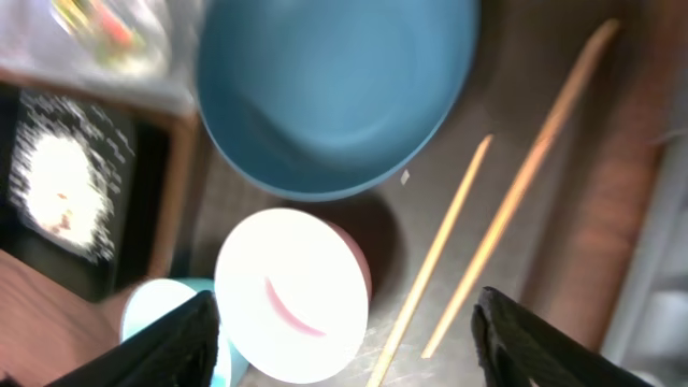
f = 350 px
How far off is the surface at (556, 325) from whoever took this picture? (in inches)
8.6 in
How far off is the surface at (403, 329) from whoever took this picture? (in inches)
10.1 in
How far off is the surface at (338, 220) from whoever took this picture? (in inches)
10.9 in
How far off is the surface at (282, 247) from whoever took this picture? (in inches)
10.7 in
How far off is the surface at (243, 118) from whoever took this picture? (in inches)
11.2 in
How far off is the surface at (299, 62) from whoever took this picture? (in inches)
11.3 in
